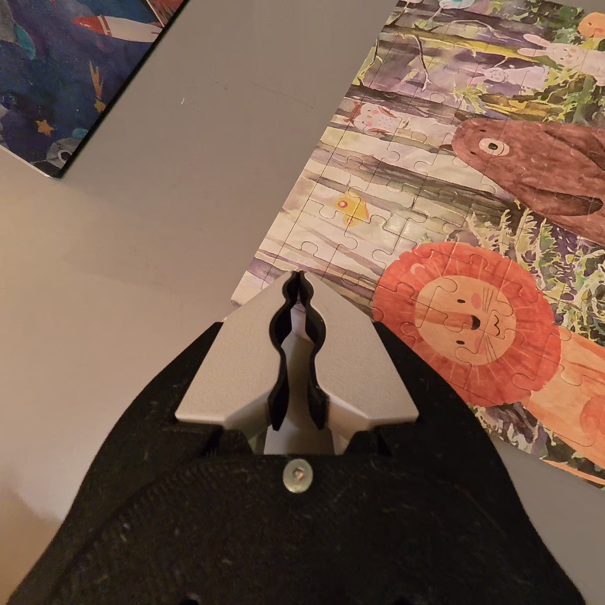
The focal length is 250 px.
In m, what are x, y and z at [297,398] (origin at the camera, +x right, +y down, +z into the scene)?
(-0.003, 0.053, 0.140)

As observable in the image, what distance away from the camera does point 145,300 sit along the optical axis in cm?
15.8

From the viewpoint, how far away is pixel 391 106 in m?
0.178

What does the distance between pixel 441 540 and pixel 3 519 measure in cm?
21.9

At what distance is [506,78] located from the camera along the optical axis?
0.176 m

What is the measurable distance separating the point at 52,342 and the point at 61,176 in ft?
0.392

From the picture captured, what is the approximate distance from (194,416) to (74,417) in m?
0.136

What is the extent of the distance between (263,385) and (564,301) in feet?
0.571

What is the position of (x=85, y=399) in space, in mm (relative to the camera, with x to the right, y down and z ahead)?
(-126, 56, 147)

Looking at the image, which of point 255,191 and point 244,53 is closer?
point 255,191

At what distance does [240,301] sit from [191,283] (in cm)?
3.4

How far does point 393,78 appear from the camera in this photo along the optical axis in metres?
0.183

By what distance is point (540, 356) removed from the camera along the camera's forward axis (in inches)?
5.37

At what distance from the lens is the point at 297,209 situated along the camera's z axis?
0.166 metres

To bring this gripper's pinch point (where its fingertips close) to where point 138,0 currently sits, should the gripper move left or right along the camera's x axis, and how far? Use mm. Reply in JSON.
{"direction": "left", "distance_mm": 120}

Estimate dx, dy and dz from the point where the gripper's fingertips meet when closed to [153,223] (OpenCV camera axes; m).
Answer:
(-0.100, -0.039, 0.017)

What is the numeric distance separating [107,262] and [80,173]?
0.075 m

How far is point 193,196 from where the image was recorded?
6.79 inches

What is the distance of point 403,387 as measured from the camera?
7.3cm

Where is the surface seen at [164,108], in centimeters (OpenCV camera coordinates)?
(-10.3, -14.5, 19.0)

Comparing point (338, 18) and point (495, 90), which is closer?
point (495, 90)

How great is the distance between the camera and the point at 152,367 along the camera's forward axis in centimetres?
14.9

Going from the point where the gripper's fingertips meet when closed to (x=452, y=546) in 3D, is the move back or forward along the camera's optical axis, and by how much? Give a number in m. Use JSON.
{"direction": "back", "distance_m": 0.111}

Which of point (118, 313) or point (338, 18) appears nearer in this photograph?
point (118, 313)

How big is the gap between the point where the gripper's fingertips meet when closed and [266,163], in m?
0.088
